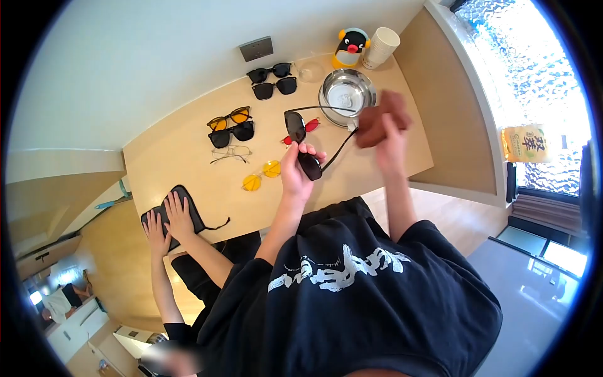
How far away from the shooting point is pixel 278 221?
37.7 centimetres

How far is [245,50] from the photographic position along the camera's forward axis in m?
0.398

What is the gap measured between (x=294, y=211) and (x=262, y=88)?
0.399 metres

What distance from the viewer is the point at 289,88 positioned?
0.732m

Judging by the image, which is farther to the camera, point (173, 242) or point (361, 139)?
point (173, 242)

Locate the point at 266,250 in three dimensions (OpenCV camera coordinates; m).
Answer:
(-0.071, 0.134, 0.388)

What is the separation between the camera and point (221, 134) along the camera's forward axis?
53.9 cm

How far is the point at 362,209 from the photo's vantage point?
510mm

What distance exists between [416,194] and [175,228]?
5.003 feet

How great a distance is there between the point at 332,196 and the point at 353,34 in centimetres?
47.2

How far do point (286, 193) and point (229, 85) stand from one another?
0.414 meters

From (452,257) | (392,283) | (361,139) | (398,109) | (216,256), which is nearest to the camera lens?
(392,283)

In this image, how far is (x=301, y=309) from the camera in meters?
0.182

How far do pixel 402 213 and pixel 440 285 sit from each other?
0.208 metres

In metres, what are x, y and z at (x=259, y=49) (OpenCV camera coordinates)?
(-0.108, -0.364, 0.407)

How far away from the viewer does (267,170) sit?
1.863 feet

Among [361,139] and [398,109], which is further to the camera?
[361,139]

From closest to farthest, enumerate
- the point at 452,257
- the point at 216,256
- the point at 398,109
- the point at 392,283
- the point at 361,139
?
the point at 392,283
the point at 452,257
the point at 398,109
the point at 361,139
the point at 216,256

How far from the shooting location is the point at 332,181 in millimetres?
582

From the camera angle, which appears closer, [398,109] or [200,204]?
[398,109]

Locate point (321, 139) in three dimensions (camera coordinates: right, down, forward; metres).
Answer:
(0.065, -0.143, 0.562)

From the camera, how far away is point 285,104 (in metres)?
0.551

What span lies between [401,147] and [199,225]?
0.621 m
